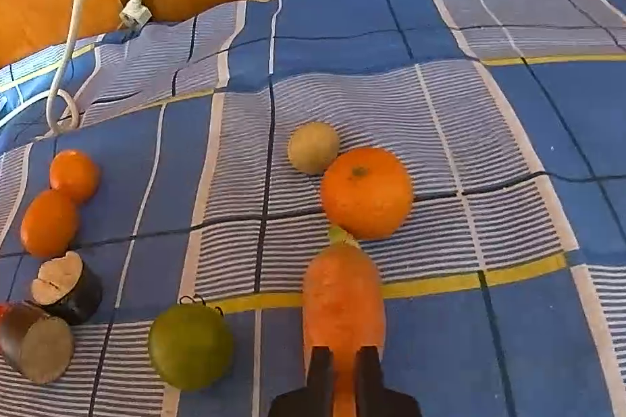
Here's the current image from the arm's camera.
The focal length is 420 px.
Were the photo printed and hung upside down on a wall, which of the small orange fruit at pixel x=369, y=183 or the green round fruit at pixel x=188, y=335 would be seen nearer the floor?
the small orange fruit

Would choosing the small orange fruit at pixel x=369, y=183 be an error if the request was for whichever of the small orange fruit at pixel x=369, y=183 and the green round fruit at pixel x=188, y=335 is further right in the image?
no

From the camera's view, which side of the green round fruit at pixel x=188, y=335 faces away from the small orange fruit at pixel x=369, y=183, left or right, so a sideways reach there won't hit the small orange fruit at pixel x=369, y=183?
left

